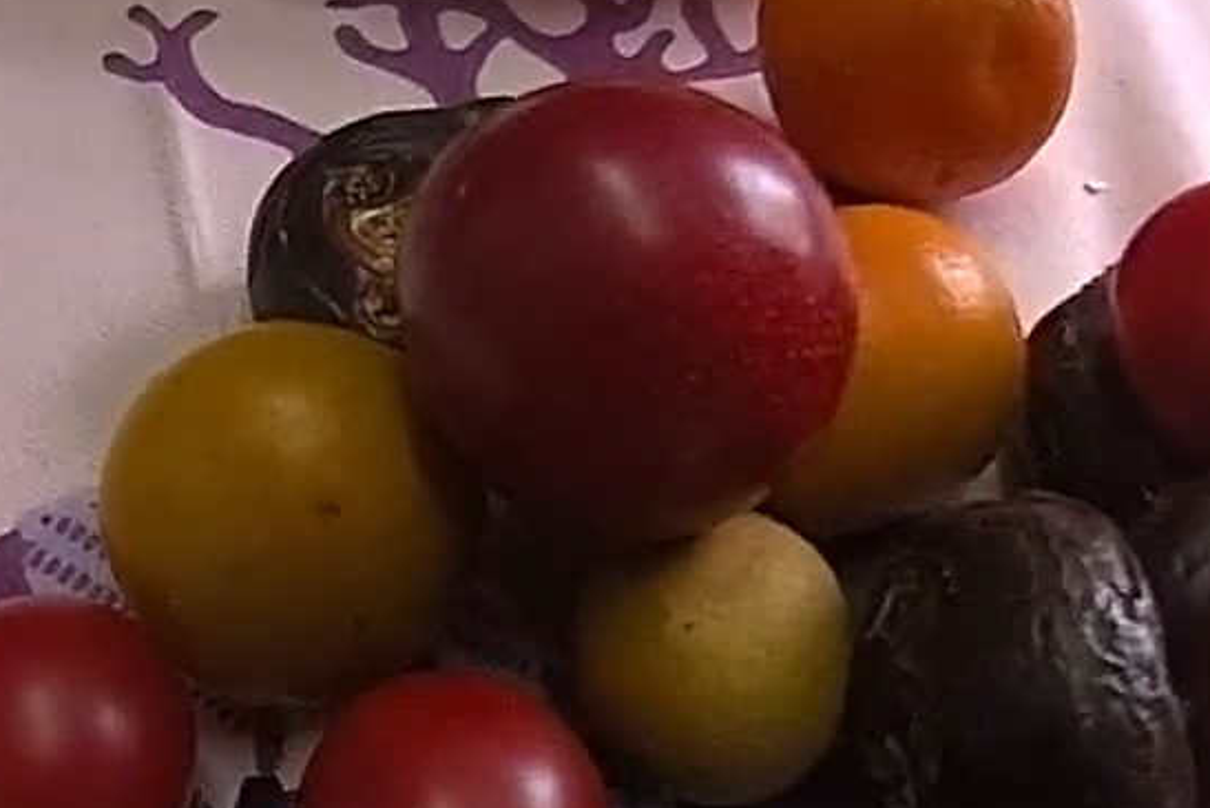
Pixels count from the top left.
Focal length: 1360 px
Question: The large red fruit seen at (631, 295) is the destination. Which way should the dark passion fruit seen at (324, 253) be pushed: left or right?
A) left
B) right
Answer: B

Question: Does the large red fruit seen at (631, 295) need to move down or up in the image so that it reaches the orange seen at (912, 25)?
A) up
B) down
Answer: A

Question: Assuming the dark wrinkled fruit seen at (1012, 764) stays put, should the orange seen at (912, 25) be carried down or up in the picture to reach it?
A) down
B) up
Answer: A

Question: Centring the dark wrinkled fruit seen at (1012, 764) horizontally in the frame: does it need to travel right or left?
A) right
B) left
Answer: B

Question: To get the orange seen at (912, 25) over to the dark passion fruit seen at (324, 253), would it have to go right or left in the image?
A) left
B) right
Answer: A

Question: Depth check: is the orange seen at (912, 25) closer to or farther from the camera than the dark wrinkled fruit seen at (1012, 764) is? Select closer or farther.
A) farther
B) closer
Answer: A

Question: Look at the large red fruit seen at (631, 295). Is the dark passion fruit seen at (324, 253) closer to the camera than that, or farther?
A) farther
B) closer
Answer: A

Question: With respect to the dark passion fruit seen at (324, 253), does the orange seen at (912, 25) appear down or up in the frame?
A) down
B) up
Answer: B

